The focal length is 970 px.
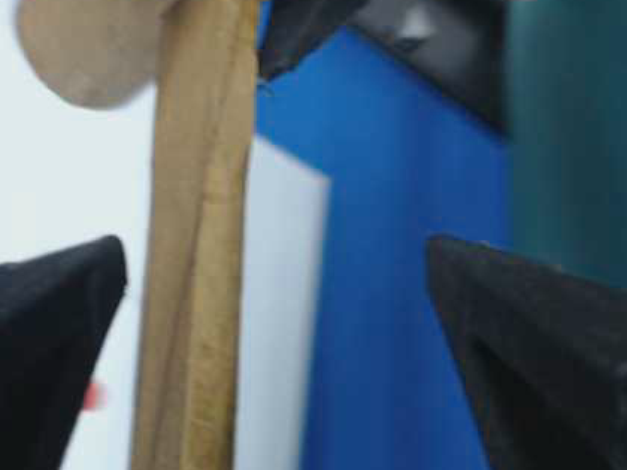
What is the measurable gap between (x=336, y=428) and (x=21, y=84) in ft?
0.721

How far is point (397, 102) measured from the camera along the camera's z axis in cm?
63.8

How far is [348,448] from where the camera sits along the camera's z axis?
0.457 meters

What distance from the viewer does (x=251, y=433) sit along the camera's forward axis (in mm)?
433

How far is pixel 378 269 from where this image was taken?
0.531 metres

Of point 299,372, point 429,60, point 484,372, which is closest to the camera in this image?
point 484,372

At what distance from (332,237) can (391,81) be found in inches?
6.48

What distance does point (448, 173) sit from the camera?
2.027ft

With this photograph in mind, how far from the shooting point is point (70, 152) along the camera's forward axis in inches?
17.61

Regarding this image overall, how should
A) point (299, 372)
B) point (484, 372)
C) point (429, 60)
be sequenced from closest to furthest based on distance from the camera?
1. point (484, 372)
2. point (299, 372)
3. point (429, 60)

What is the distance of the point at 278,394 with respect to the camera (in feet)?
1.480

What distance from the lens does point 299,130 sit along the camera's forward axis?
56.6 cm

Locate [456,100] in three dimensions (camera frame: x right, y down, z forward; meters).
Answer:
(0.099, -0.093, 0.673)

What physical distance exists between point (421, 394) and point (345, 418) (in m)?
0.052

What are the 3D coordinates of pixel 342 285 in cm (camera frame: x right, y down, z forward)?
(1.5, 2.7, 51.2)

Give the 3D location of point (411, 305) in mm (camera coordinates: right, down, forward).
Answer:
(53, 38, 528)

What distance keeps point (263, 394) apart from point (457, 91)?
1.015 feet

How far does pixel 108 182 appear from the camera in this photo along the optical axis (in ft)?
1.477

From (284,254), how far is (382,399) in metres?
0.088

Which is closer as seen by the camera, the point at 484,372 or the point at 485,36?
the point at 484,372

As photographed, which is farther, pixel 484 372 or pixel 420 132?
pixel 420 132

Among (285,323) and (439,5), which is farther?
(439,5)
